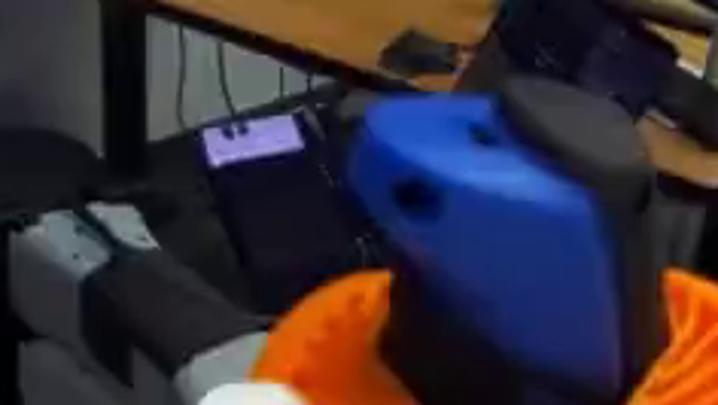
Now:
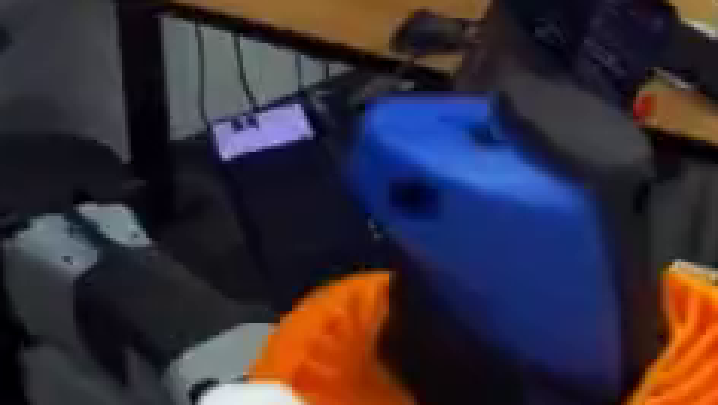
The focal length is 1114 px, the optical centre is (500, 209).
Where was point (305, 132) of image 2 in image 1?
[296, 143]
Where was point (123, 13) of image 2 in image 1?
[107, 12]
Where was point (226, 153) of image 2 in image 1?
[216, 159]
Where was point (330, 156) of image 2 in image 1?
[320, 167]
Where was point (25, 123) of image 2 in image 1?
[1, 115]
